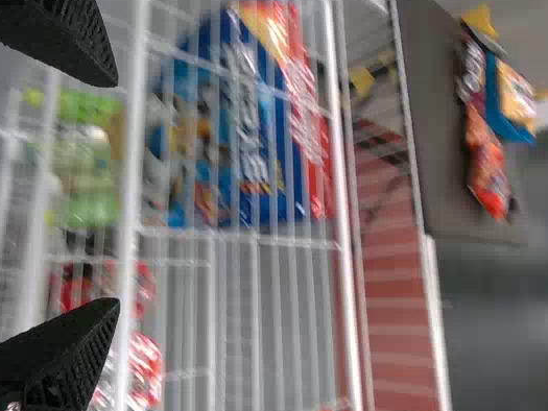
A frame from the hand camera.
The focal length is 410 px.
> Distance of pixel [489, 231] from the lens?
Approximately 116.3 centimetres.
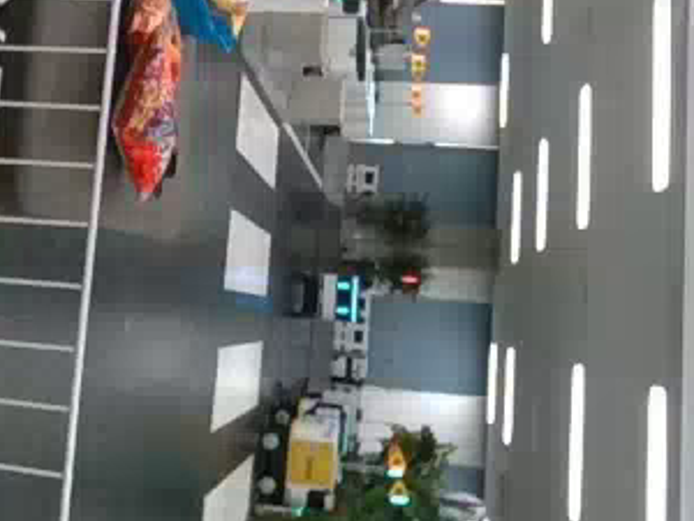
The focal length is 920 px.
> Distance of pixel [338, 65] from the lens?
Approximately 695.7 centimetres.
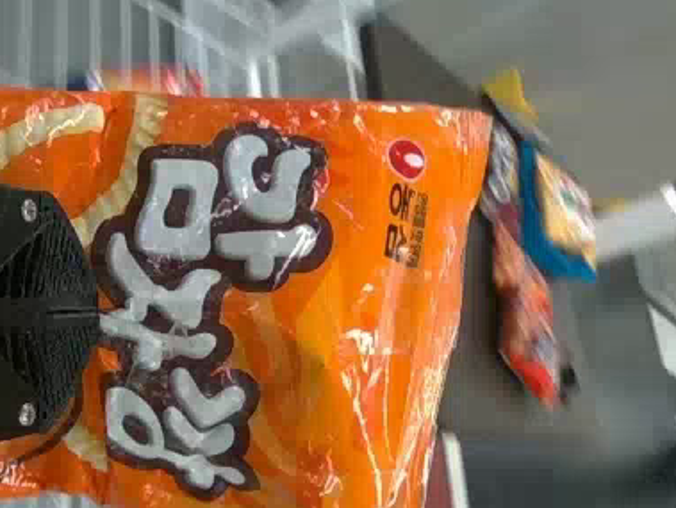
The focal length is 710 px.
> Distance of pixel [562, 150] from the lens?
Approximately 188.3 centimetres.
